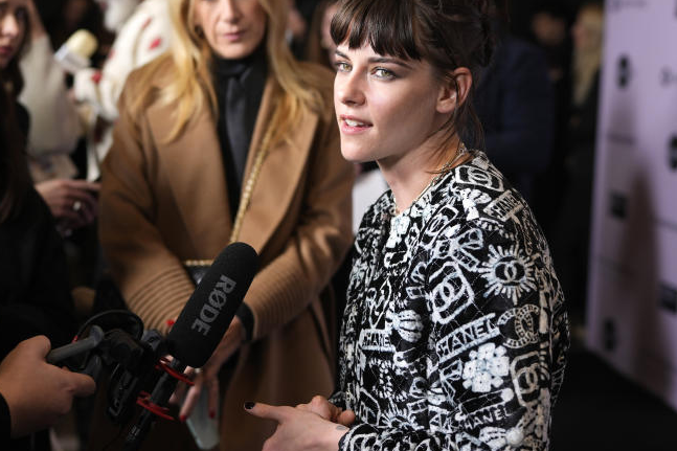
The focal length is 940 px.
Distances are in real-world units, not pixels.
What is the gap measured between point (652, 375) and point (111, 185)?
9.83 feet

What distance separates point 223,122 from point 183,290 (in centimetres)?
43

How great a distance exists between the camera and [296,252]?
215 cm

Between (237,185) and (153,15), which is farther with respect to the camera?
(153,15)

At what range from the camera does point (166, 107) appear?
220cm

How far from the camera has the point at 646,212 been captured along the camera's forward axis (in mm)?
4308

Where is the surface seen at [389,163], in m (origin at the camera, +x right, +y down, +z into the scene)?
(0.07, -0.09, 1.37)

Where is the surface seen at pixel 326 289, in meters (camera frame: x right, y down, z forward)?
(-0.03, 0.17, 2.47)

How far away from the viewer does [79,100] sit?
346 centimetres

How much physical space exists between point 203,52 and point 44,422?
4.19 feet

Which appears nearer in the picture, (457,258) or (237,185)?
(457,258)

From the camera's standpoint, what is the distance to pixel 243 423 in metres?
2.13

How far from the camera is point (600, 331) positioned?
4.82 meters

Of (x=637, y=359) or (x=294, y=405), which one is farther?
(x=637, y=359)

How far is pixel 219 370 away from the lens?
2.16m

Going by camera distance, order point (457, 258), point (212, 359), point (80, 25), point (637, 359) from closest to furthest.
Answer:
point (457, 258) < point (212, 359) < point (637, 359) < point (80, 25)

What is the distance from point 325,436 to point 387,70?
0.51 m

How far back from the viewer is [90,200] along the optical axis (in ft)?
8.13

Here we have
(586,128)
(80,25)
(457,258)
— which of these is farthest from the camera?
(80,25)

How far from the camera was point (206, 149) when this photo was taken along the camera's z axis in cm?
216

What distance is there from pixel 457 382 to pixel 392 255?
0.71 ft

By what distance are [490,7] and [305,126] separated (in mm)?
828

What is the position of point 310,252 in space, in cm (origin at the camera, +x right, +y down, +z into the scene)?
(-7, 6, 217)
